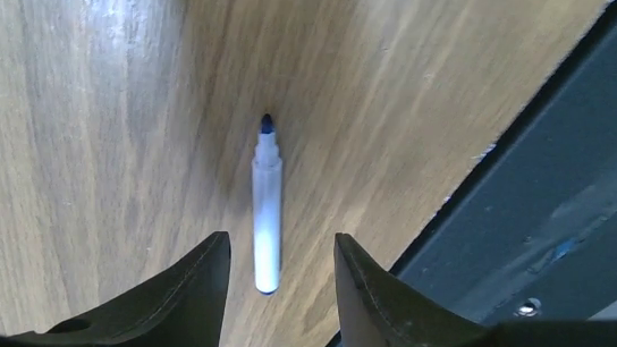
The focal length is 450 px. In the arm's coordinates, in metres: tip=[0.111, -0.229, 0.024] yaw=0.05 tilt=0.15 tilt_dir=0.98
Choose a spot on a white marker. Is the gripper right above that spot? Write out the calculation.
White marker: pixel (268, 162)
Where the gripper would land: (279, 223)
Offset right in the picture ≈ -0.003 m
Offset up in the picture ≈ 0.028 m
Picture right, in the arm's axes = (cos(yaw), sin(yaw)) = (cos(0.05), sin(0.05)) = (0.999, 0.050)
Picture up, in the arm's axes = (-sin(yaw), cos(yaw)) = (-0.050, 0.999)
Move = offset right × picture right + offset up × picture up = -0.003 × (0.999, 0.050) + 0.028 × (-0.050, 0.999) = (-0.004, 0.028) m
Target = tip + move = (0.111, -0.229) + (-0.004, 0.028) = (0.107, -0.201) m
Length of the move = √((-0.004)² + 0.028²) = 0.028 m
Lined up (within 0.02 m)? 0.028 ≥ 0.02, so no
